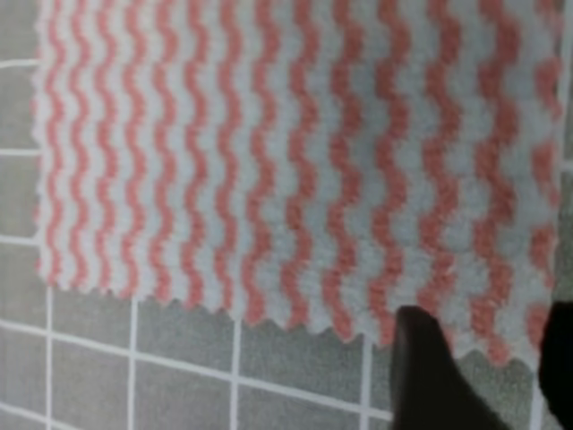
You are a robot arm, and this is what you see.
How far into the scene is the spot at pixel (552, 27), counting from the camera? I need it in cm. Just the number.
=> 14.2
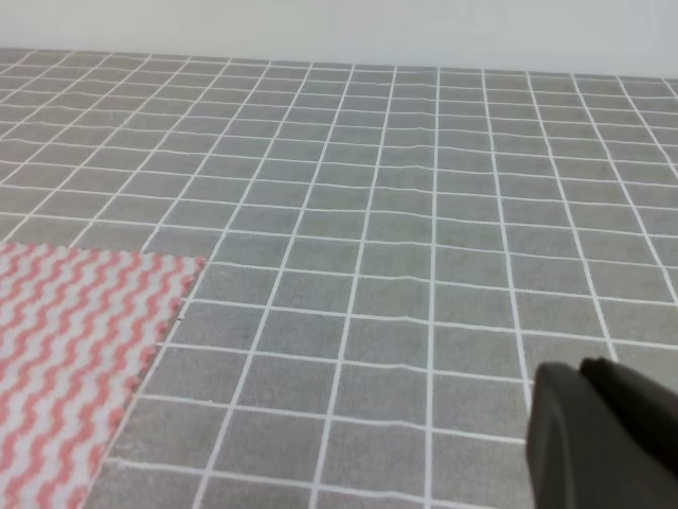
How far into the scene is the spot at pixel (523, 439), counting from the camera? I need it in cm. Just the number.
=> 28.9
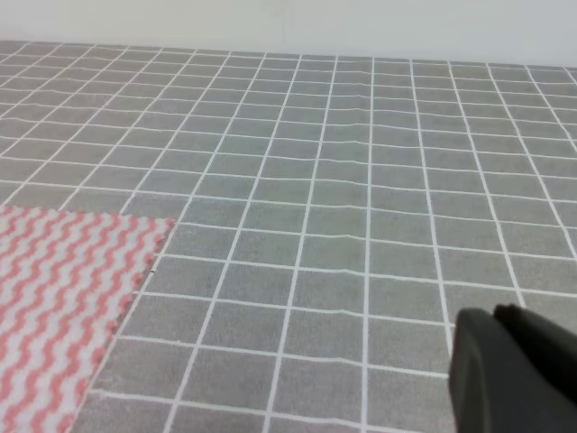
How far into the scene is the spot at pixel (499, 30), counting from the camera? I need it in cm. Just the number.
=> 66.5
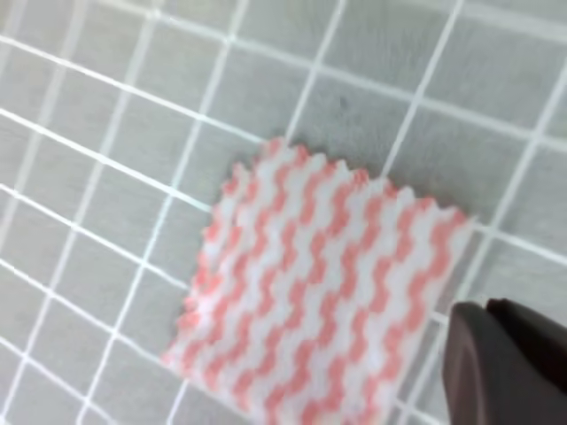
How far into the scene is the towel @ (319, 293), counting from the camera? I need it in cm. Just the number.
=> 23.3
